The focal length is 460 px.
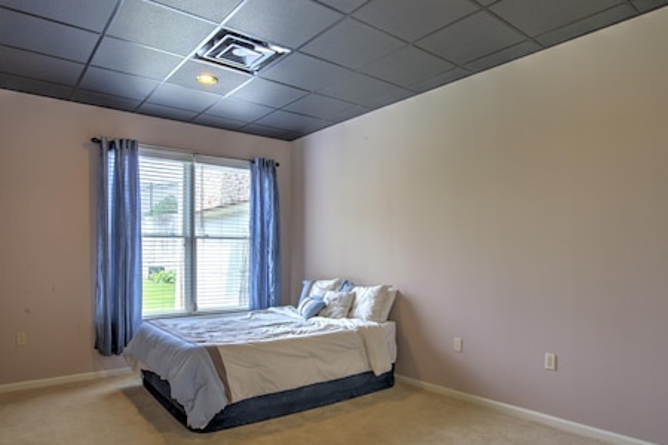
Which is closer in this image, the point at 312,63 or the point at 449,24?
the point at 449,24

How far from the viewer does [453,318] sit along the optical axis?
3.85 meters

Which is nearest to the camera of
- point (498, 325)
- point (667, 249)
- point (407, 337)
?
point (667, 249)

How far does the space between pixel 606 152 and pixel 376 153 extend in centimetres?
217

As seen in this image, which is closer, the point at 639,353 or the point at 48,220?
the point at 639,353

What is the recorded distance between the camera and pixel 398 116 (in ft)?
14.7

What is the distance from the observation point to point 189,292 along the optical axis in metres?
5.06

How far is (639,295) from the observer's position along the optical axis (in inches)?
111

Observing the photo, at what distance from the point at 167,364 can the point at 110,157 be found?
2.34m

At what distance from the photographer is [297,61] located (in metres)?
3.57

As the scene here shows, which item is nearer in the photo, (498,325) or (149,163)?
(498,325)

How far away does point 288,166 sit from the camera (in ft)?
19.5

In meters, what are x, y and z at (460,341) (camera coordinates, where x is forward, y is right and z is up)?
(3.77, 1.06, -1.01)

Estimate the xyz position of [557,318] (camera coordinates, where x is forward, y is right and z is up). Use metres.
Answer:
(3.19, 1.58, -0.68)

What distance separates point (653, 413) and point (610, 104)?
6.39ft

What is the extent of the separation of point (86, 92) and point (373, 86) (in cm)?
258

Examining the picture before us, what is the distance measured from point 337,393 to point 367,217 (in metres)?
1.87

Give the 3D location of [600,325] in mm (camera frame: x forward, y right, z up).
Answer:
(2979, 1755, -685)

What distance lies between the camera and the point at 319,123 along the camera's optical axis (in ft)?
17.1

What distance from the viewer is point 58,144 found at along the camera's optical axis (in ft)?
14.2

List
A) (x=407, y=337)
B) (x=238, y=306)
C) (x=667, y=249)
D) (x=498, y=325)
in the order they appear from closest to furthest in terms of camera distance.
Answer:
(x=667, y=249)
(x=498, y=325)
(x=407, y=337)
(x=238, y=306)

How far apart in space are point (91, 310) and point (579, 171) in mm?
4402

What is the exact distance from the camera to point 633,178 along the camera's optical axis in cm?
289
